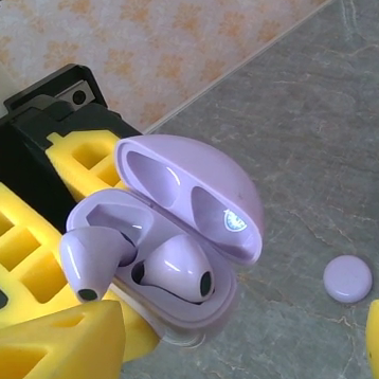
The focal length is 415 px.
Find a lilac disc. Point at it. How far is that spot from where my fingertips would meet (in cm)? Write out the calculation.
Where the fingertips would meet: pixel (245, 318), depth ≈ 9.3 cm
Lilac disc: pixel (346, 278), depth ≈ 42.1 cm
Forward = object depth − fingertip depth = 42.1 − 9.3 = 32.8 cm
Right of the fingertips ≈ 10.5 cm
Down from the fingertips ≈ 8.2 cm
Total distance = √(forward² + right² + down²) = √(32.8² + 10.5² + 8.2²) = 35.4 cm
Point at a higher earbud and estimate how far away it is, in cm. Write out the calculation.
Position in the image: (91, 260)
Opposite edges: (68, 284), (112, 228)
Size in the image = √((112 − 68)² + (284 − 228)²) = 71 px
Actual size ≈ 1.6 cm
Distance = focal length × actual size ÷ size in the image = 415 × 1.6 ÷ 71 = 9.4 cm
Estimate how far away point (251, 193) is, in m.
0.102
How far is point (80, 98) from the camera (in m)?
0.173
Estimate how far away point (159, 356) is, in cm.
45.5
